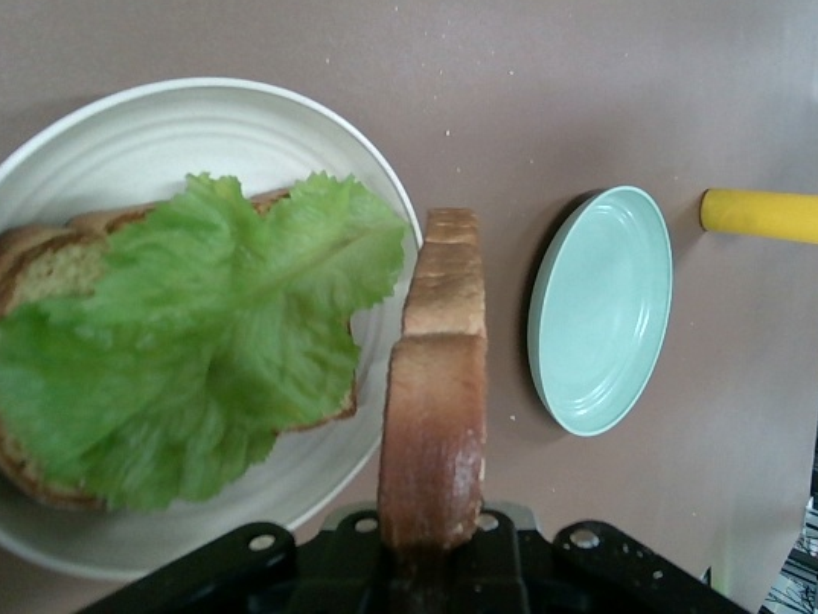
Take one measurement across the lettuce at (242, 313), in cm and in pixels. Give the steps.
Actual size ≈ 17.1 cm
Endpoints: (37, 469), (387, 204)
Size in the image = √((387 − 37)² + (469 − 204)²) = 439 px
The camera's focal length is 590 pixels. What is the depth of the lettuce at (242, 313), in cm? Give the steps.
Distance from the camera = focal length × actual size ÷ size in the image = 590 × 17.1 ÷ 439 = 23.0 cm
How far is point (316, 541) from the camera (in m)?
0.12
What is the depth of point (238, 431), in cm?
23.2
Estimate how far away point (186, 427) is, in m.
0.22
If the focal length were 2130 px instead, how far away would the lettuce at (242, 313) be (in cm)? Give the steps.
Distance from the camera = focal length × actual size ÷ size in the image = 2130 × 17.1 ÷ 439 = 83.0 cm
